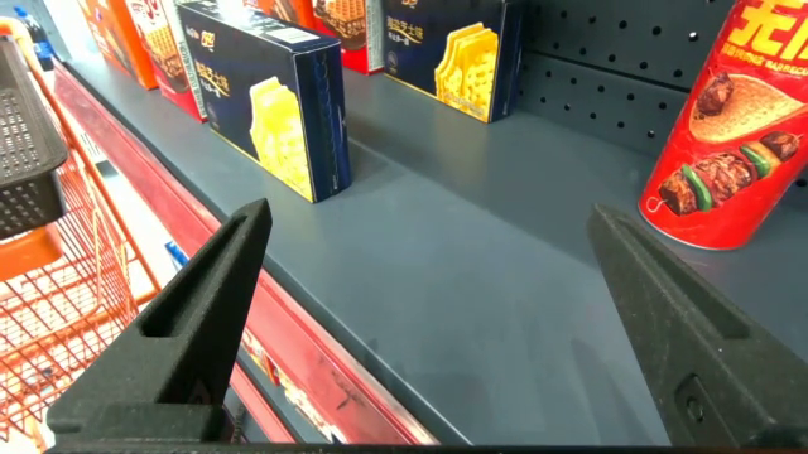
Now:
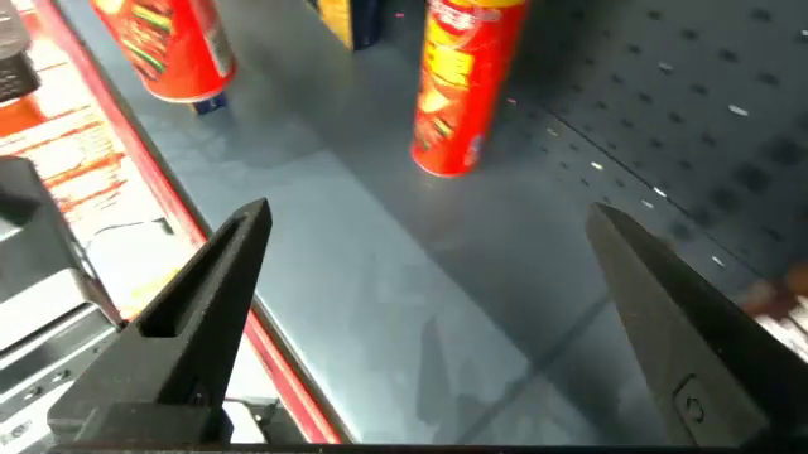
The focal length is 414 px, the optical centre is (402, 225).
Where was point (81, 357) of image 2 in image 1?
out of view
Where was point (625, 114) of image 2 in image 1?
out of view
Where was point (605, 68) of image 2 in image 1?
out of view
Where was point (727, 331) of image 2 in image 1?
on the gripper
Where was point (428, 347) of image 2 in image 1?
out of view
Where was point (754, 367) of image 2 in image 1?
on the gripper
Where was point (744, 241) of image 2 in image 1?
out of view
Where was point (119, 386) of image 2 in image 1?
on the gripper
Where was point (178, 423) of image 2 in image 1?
on the gripper
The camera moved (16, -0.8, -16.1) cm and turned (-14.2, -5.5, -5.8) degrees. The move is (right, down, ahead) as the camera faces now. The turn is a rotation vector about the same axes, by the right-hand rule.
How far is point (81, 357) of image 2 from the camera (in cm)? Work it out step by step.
Same point in image 1: out of view, so can't triangulate
Estimated depth ≈ 41.8 cm
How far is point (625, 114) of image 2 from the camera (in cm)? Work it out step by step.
Same point in image 1: out of view, so can't triangulate
Estimated depth ≈ 32.4 cm
